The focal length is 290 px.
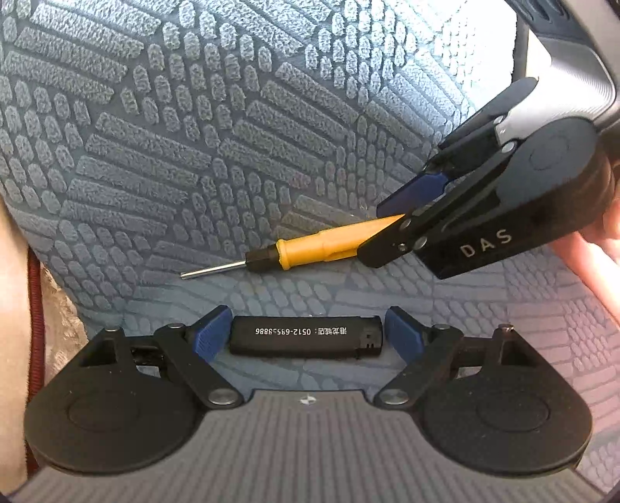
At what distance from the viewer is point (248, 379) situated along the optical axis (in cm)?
13.7

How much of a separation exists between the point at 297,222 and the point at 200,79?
10.6 cm

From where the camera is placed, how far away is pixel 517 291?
168 mm

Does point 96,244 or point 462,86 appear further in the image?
point 462,86

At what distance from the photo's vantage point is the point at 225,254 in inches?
6.73

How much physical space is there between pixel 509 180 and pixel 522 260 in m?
0.14

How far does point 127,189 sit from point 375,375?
0.16 metres

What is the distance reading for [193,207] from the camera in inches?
5.70

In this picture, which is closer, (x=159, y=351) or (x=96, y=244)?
(x=159, y=351)

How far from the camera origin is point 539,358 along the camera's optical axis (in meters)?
0.07

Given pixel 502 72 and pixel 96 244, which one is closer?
pixel 96 244

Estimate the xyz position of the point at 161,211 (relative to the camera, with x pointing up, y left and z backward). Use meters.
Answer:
(0.017, 0.076, -0.135)

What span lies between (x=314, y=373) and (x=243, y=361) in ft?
0.13

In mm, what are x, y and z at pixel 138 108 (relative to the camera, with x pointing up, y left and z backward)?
(59, 75, -102)

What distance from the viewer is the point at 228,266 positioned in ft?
0.57

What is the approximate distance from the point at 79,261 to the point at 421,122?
8.98 inches

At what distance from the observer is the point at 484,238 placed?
0.09 meters

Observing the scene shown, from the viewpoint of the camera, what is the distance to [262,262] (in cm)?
17.4

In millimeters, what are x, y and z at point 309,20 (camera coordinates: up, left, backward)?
(108, 0, -110)

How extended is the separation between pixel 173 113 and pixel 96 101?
3.8cm

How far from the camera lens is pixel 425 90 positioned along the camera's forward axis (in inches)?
6.33

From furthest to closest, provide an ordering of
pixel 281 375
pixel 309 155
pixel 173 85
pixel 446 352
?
pixel 309 155, pixel 281 375, pixel 173 85, pixel 446 352

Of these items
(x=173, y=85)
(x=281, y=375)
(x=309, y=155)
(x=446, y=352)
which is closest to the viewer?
(x=446, y=352)
